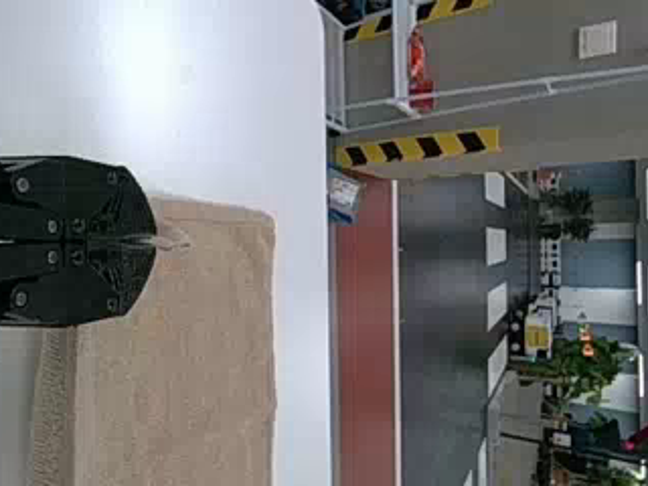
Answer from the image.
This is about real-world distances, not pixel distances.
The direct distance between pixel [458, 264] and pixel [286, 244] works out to 15 ft.
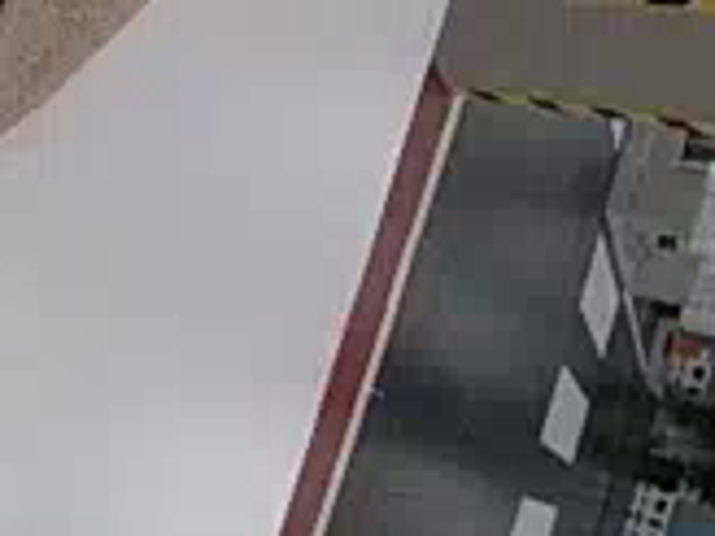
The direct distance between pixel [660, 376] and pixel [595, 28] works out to 39 ft.
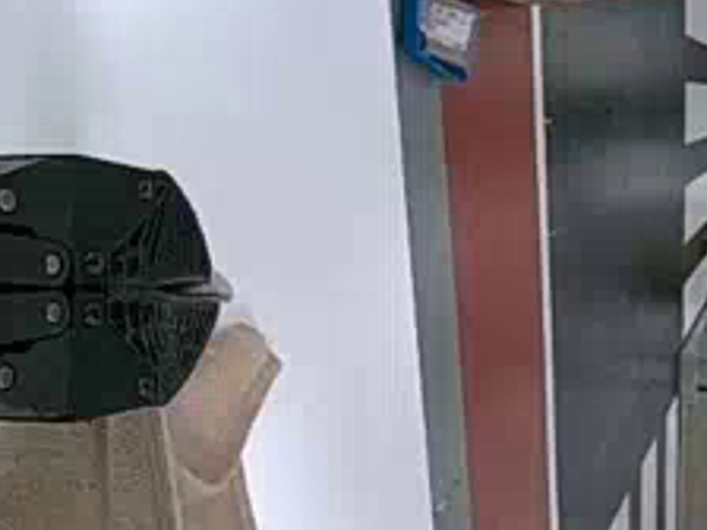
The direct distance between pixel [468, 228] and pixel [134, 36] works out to 7 ft.
